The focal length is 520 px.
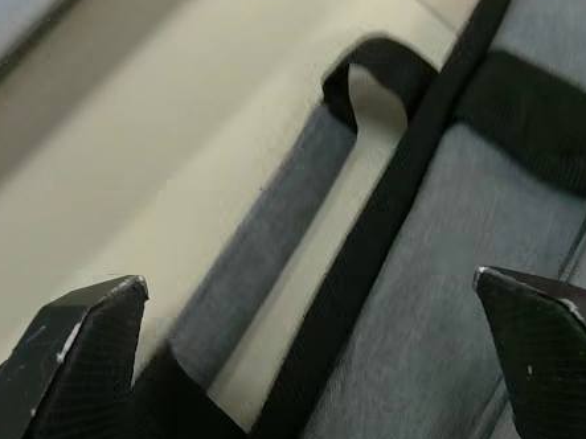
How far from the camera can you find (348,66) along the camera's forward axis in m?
0.161

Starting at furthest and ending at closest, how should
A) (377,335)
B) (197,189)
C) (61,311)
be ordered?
(197,189)
(377,335)
(61,311)

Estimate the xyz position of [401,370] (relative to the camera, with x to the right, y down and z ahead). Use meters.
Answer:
(0.024, 0.033, 0.113)

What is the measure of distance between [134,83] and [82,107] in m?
0.018

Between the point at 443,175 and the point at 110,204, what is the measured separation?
0.090 m

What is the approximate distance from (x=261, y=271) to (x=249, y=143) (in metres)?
0.043

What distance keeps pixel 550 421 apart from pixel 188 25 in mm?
158

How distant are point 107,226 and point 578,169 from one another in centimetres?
12.7

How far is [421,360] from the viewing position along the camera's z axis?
11.5cm

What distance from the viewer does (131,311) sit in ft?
0.303

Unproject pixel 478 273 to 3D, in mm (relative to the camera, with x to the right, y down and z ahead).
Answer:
(37, 11, 106)

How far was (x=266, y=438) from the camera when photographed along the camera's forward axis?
10.9cm

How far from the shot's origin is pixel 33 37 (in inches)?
6.33

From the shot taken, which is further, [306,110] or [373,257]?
[306,110]

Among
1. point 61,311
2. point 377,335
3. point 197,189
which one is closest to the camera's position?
point 61,311

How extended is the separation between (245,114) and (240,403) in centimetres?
8.9

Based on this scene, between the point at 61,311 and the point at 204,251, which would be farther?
the point at 204,251

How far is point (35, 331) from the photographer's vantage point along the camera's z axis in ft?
0.228

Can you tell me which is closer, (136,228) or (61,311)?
(61,311)

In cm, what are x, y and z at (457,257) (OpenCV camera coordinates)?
(3.9, 0.9, 12.7)

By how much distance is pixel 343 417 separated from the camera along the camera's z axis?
11.0 centimetres

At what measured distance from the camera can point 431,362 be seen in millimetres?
115

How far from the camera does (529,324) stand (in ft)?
0.282
